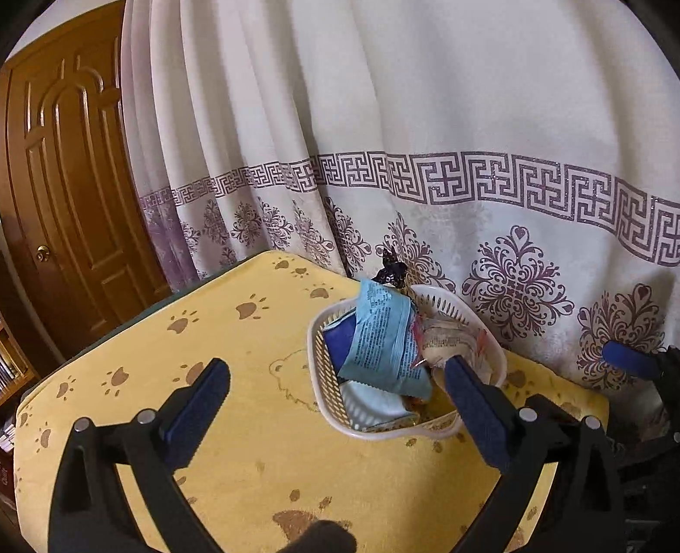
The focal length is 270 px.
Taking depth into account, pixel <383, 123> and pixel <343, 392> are 0.265m apart.
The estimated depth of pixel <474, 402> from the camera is 0.081m.
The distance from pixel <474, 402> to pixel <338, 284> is 0.377m.
